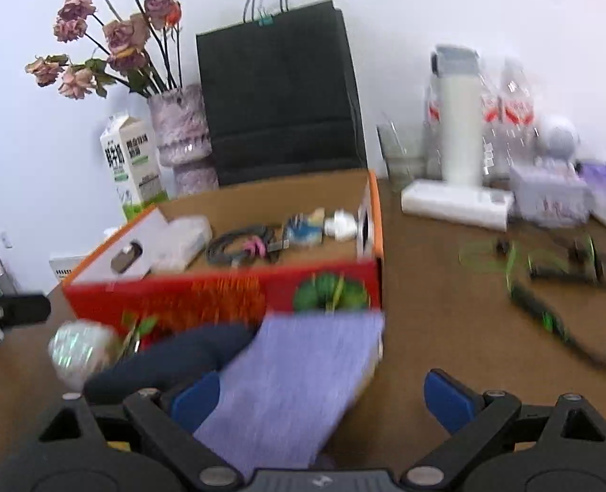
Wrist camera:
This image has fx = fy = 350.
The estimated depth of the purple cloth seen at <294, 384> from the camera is 18.6 cm.
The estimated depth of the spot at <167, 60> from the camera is 52.5 cm.
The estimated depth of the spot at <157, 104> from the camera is 57.6 cm.
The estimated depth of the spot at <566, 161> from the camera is 47.2 cm.
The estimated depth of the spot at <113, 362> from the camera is 25.8 cm.
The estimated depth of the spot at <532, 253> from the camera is 32.8 cm.
